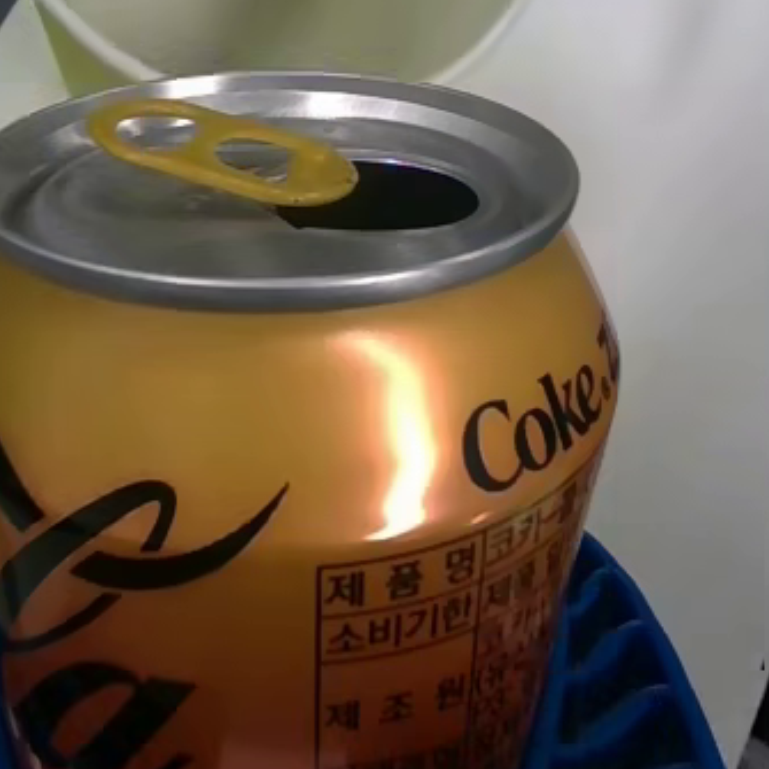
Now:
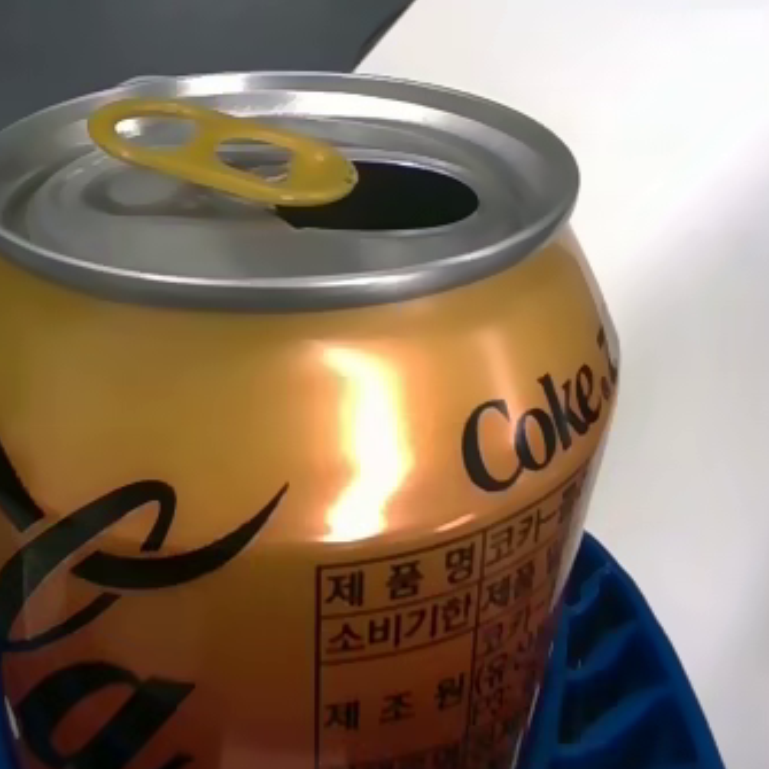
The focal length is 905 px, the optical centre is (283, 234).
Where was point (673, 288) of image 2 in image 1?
out of view
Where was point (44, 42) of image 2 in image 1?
out of view
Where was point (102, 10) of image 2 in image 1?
out of view
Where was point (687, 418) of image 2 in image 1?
out of view
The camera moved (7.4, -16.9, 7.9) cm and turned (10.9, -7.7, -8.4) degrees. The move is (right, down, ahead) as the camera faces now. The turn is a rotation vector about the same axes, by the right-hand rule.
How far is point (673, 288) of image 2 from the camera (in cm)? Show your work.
Match in image 1: out of view, so can't triangulate
Depth by eye ≈ 55.7 cm
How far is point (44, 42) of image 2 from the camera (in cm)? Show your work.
Match in image 1: out of view, so can't triangulate
Depth by eye ≈ 137.1 cm
